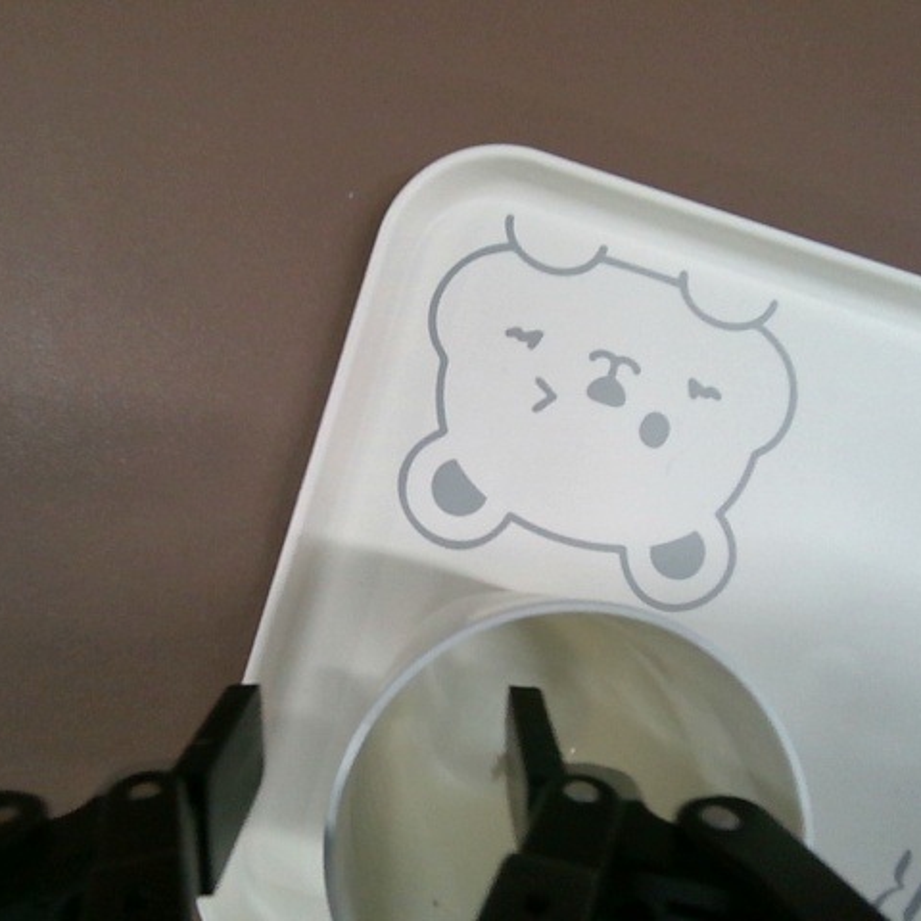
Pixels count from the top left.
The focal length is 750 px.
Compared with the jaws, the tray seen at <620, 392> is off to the right.
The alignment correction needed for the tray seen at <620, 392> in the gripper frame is 6.2 centimeters to the right and 7.9 centimeters up.
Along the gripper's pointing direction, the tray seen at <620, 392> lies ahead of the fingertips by 4.4 centimeters.
